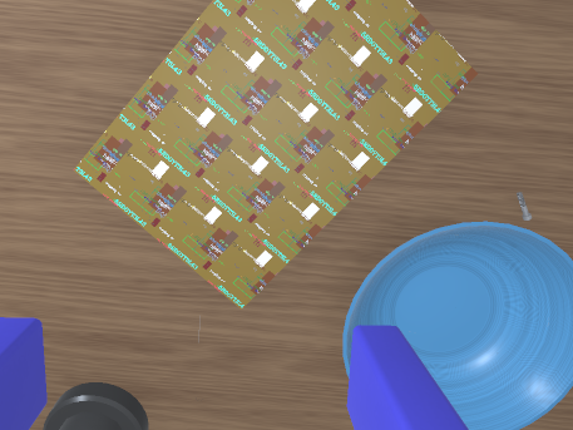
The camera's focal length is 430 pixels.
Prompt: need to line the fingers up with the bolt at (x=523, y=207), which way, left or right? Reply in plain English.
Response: To grasp the bolt at (x=523, y=207), the jaws have to slide right.

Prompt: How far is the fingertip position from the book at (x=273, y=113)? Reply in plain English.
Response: From the fingertips, the distance to the book at (x=273, y=113) comes to 217 mm.

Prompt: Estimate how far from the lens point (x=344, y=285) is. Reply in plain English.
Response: Along the camera's viewing axis, point (x=344, y=285) is 362 mm out.

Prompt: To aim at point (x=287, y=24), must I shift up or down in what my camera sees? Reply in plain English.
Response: In my own camera frame, to point at point (x=287, y=24) I have to go up.

